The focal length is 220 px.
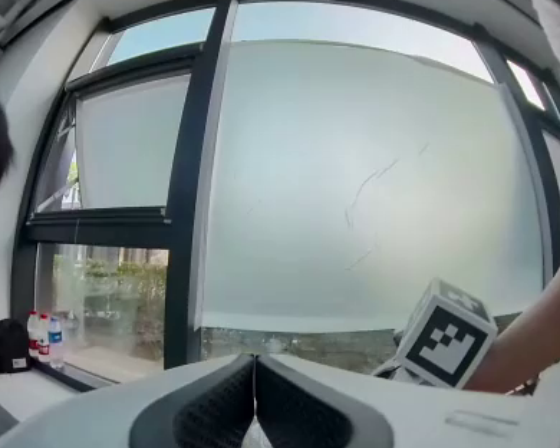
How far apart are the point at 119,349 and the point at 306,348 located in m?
0.762

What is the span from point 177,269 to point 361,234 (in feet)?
2.039

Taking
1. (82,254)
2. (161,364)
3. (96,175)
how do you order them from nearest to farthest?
(161,364)
(82,254)
(96,175)

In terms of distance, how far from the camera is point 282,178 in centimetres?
78.9

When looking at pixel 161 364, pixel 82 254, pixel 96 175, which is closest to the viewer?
pixel 161 364

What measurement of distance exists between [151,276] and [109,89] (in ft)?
3.530

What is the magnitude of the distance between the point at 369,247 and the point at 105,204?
1147 millimetres

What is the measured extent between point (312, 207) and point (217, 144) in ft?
1.462

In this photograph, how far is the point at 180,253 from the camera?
0.600 m

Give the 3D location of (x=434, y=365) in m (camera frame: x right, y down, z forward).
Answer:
(0.139, 0.117, 0.145)

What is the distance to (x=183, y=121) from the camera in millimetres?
716

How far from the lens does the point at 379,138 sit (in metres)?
0.832

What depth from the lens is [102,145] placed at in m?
0.879

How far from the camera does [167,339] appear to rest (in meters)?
0.536

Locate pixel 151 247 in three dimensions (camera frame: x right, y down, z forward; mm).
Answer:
(-446, 75, 665)

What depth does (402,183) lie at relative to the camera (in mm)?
793

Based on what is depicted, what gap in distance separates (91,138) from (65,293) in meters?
0.834

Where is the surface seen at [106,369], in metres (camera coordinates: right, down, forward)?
(-0.743, 0.622, 0.623)

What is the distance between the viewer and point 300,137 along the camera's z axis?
827 mm

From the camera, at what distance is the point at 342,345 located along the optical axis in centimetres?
65.6

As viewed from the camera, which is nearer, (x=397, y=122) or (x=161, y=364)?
(x=161, y=364)

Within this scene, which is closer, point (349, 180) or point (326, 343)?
point (326, 343)
